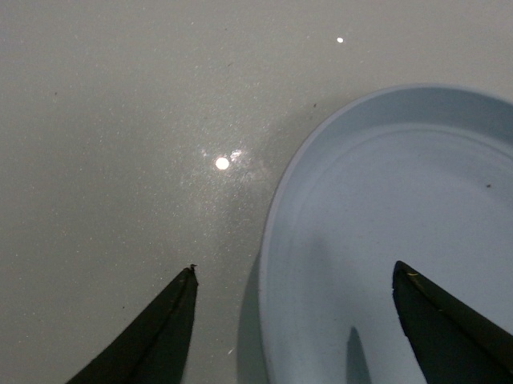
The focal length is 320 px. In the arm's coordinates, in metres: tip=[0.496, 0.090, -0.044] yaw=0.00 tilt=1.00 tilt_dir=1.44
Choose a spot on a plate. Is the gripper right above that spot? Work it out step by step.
Plate: at (385, 241)
Spot straight below the gripper: (277, 269)
Offset right in the picture ≈ 0.054 m
Offset up in the picture ≈ 0.020 m
Picture right, in the arm's axes = (cos(yaw), sin(yaw)) = (cos(0.00), sin(0.00)) = (1.000, 0.000)
Picture up, in the arm's axes = (-sin(yaw), cos(yaw)) = (0.000, 1.000)
Move = offset right × picture right + offset up × picture up = 0.054 × (1.000, 0.000) + 0.020 × (0.000, 1.000) = (0.054, 0.020) m
Goal = tip + move = (0.496, 0.090) + (0.054, 0.020) = (0.550, 0.110) m
Length of the move = √(0.054² + 0.020²) = 0.058 m
Lined up (within 0.02 m)? 0.058 ≥ 0.02, so no
